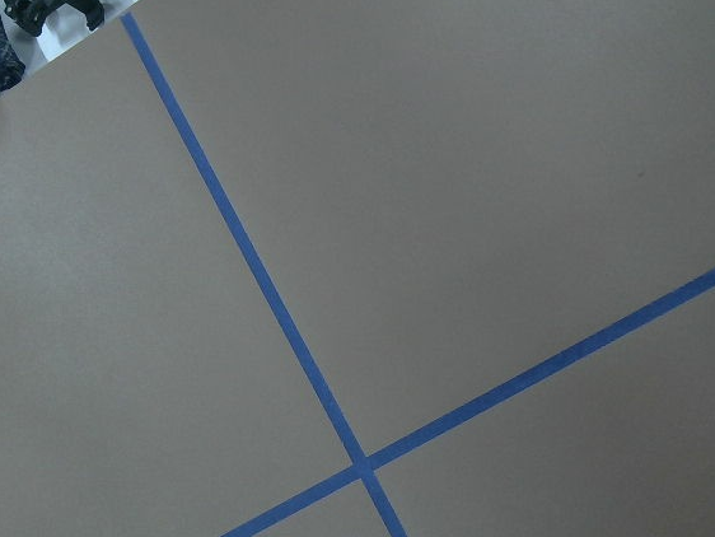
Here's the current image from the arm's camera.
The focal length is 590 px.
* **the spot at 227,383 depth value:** 42 cm.
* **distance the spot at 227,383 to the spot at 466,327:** 17 cm.
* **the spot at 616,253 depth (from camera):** 39 cm.
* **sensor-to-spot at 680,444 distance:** 37 cm.
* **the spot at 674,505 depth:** 37 cm.
